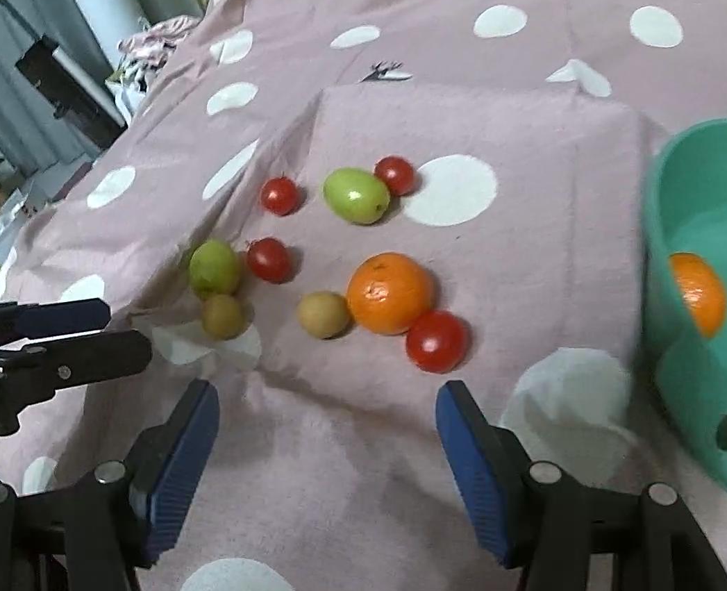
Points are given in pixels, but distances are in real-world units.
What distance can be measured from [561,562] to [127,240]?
0.39 metres

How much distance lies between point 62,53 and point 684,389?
1.58 meters

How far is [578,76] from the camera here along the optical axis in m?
0.30

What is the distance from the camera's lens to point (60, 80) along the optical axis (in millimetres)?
983

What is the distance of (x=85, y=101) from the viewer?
1.10 metres

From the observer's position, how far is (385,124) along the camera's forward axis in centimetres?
33.4

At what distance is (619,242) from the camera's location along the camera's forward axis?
187 mm

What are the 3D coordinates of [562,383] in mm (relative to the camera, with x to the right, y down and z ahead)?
(84, 37, 162)

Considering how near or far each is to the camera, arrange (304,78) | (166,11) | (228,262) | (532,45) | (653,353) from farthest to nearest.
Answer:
(166,11)
(304,78)
(532,45)
(228,262)
(653,353)

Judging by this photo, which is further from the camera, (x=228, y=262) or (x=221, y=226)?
(x=221, y=226)

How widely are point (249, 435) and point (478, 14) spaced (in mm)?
530

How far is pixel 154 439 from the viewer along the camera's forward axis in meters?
0.08

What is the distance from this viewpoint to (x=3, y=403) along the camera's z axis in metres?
0.09

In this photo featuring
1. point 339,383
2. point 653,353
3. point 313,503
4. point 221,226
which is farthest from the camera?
point 221,226

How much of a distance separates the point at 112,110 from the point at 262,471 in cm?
150.2

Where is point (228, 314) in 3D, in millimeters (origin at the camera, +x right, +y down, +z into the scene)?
(-80, 11, 245)

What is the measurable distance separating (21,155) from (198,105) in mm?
2058

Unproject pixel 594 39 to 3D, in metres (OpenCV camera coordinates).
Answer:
(0.265, -0.280, 0.362)

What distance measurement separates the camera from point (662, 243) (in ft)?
0.42

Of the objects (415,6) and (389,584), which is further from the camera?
(415,6)

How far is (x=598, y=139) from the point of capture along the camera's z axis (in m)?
0.25

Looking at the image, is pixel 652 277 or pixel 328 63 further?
pixel 328 63

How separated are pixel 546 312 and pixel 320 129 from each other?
0.829 feet
